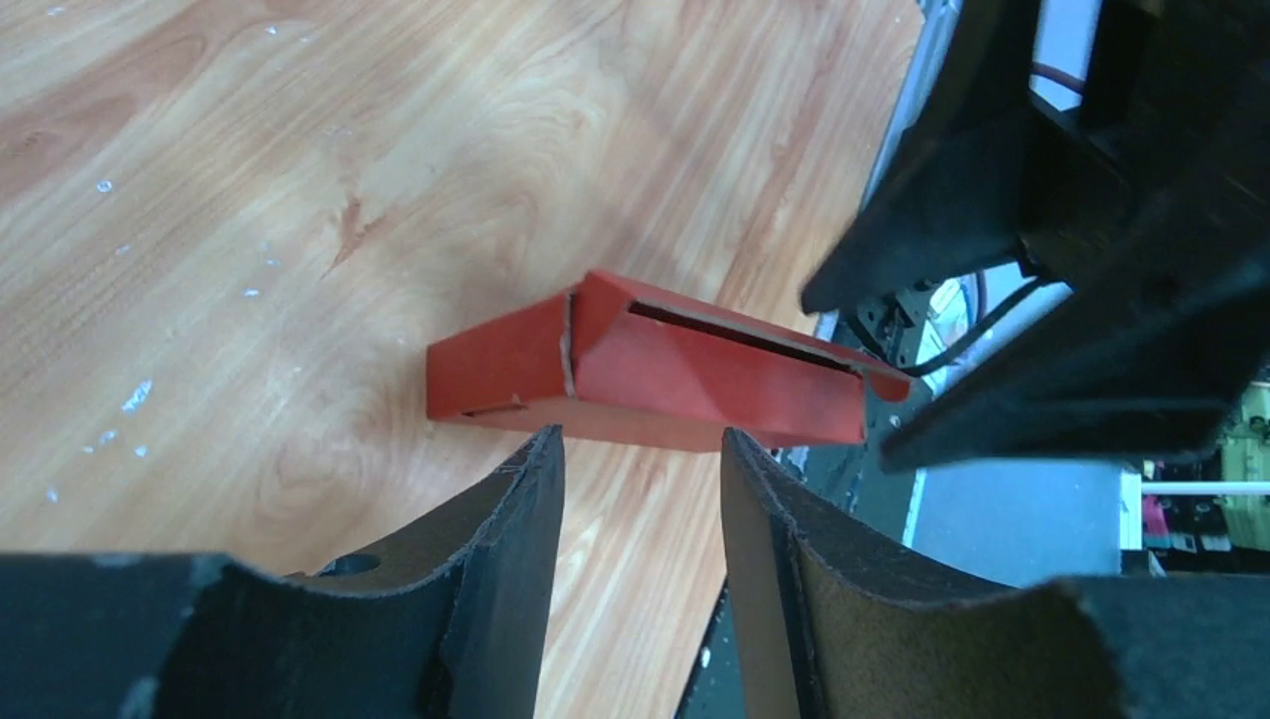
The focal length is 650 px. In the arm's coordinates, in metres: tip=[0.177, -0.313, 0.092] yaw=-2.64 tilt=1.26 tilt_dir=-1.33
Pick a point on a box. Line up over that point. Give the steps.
Box: pixel (623, 360)
Going straight down, the gripper lands at: (476, 472)
Error right in the picture ~ -0.002 m
Error up in the picture ~ 0.021 m
Picture right, in the arm's axes = (cos(yaw), sin(yaw)) = (cos(-2.64), sin(-2.64)) = (-0.877, -0.481)
Picture up, in the arm's axes = (-sin(yaw), cos(yaw)) = (0.481, -0.877)
Move = error right * picture right + error up * picture up = -0.002 * (-0.877, -0.481) + 0.021 * (0.481, -0.877) = (0.012, -0.017) m
New position = tip + move = (0.177, -0.313) + (0.012, -0.017) = (0.189, -0.330) m
Distance to move = sqrt(0.012**2 + (-0.017)**2) = 0.021 m
Lined up before the move (within 0.02 m)? 0.021 >= 0.02, so no
